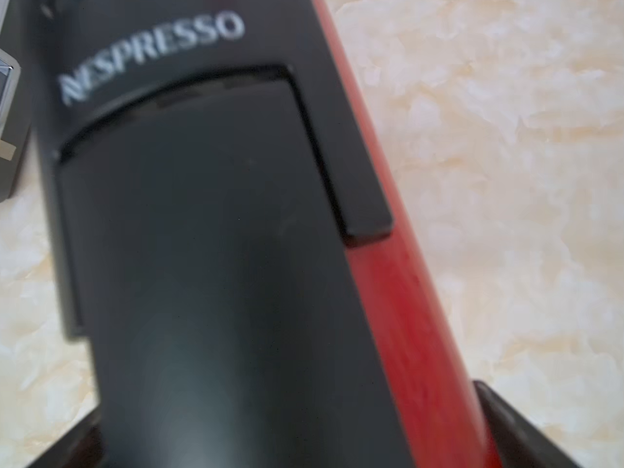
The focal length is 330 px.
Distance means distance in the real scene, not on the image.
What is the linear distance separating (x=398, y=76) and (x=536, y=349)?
214 mm

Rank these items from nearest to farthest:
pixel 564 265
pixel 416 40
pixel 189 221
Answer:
pixel 189 221
pixel 564 265
pixel 416 40

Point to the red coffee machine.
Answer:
(400, 319)

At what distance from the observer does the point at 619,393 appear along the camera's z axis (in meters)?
0.226

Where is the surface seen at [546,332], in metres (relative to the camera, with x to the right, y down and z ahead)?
(0.161, 0.063, 0.234)

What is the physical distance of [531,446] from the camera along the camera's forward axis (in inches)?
2.95

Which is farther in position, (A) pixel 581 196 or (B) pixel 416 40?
(B) pixel 416 40

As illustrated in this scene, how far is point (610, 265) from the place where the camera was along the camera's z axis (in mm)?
238

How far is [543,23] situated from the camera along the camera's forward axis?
26.5cm

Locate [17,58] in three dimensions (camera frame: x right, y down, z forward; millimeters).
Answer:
(-241, -134, 252)

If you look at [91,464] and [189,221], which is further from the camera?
[91,464]

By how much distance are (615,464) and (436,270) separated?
15.4 centimetres

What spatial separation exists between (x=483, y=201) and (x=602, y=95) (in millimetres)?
122

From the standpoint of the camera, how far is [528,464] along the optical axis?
74 millimetres

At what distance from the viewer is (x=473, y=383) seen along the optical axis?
98 millimetres

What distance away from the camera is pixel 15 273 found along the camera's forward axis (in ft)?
0.863

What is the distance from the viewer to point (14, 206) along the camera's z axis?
271mm

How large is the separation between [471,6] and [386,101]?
0.351 feet
